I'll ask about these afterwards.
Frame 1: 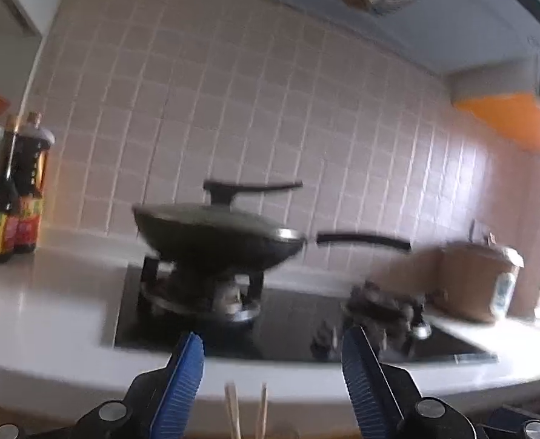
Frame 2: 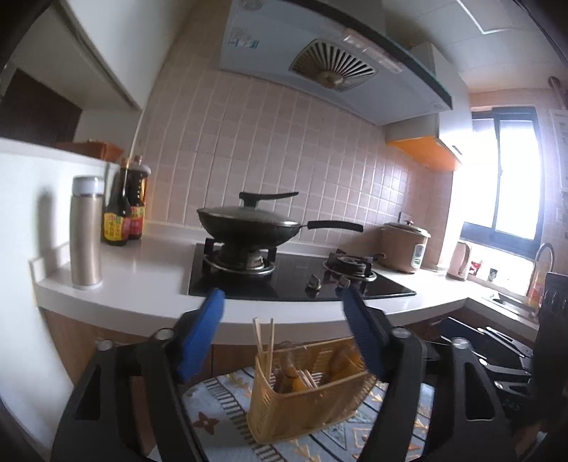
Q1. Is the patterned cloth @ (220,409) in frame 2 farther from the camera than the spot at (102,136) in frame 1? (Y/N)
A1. N.

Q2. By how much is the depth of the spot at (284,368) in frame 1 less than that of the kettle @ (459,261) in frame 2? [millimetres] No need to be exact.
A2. 579

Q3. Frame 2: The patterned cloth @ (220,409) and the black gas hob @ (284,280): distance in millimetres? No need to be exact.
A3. 380

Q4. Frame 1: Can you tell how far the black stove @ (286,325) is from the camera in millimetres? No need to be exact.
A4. 628

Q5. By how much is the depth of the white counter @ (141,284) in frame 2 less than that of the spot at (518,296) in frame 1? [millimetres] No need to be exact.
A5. 880

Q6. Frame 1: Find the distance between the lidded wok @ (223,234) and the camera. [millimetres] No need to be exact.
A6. 524

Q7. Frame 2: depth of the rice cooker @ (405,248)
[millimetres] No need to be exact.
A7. 968

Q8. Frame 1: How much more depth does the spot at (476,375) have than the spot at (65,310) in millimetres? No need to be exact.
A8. 78

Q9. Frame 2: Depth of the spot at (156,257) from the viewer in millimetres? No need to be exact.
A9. 543

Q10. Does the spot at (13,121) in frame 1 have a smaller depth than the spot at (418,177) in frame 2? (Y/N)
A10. Y.

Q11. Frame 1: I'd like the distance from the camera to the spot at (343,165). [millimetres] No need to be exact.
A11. 1029

